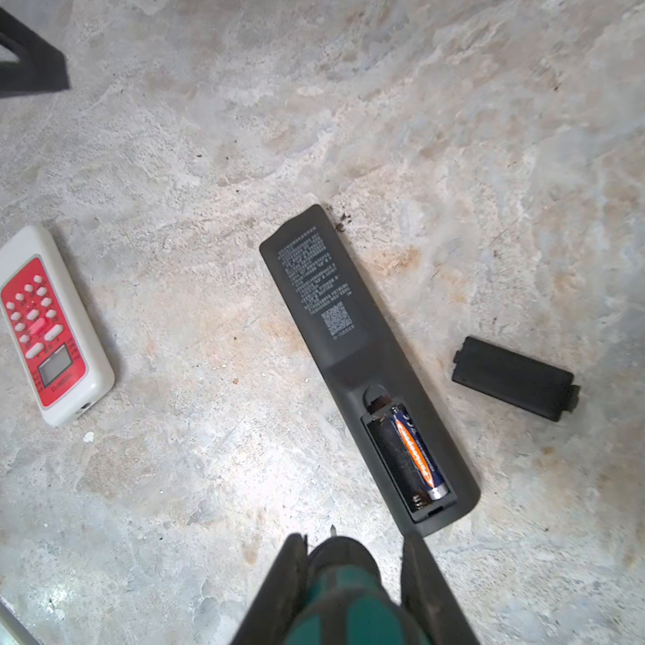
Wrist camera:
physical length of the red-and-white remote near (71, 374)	135 mm
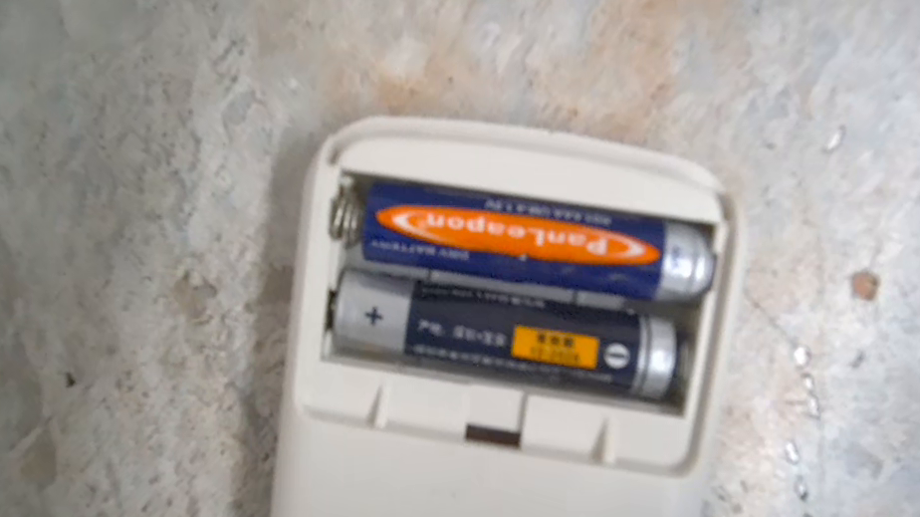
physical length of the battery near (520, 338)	43 mm
